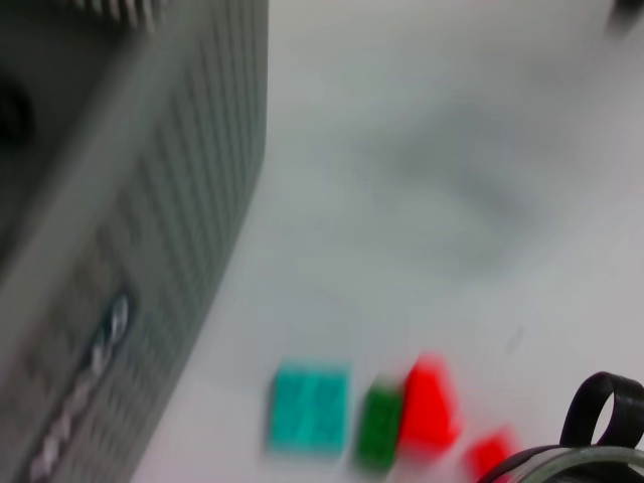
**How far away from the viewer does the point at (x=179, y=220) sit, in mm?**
About 196 mm

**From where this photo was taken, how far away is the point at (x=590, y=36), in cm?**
About 41.0 cm

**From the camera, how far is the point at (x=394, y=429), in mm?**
About 268 mm

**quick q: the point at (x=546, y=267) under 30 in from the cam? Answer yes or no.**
Yes

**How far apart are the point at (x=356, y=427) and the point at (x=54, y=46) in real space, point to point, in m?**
About 0.258 m

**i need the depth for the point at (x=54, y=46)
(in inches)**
About 13.4 in

